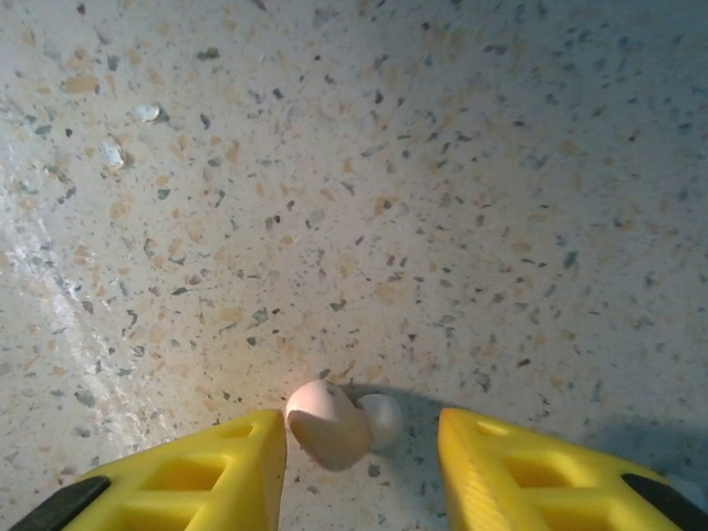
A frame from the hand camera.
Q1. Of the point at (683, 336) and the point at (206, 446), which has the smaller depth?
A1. point at (206, 446)

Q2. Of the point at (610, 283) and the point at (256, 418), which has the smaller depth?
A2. point at (256, 418)

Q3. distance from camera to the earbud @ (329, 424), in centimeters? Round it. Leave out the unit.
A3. 9

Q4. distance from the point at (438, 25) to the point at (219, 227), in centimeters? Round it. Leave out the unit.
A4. 6

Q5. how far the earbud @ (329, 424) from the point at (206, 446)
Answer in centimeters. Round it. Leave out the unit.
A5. 3

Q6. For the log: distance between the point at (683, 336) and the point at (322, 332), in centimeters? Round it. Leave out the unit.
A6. 10

